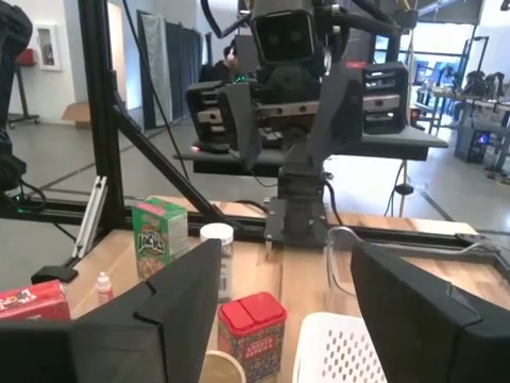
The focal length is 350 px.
Q: If someone wants to set a spoon beside the tiny bottle at x=105, y=287 on the same side as the gripper, which side, left or right, in the camera's view should they use?
1. left 2. right
A: 2
Q: If a spotlight crossed the photo starting at the right edge, would it light the green box at x=158, y=242 after or before lighting the centre?
1. after 2. before
A: 1
Q: Where, right or left, would the red packet at x=19, y=303 be in a left-right mirrored copy of the picture?
1. left 2. right
A: 2
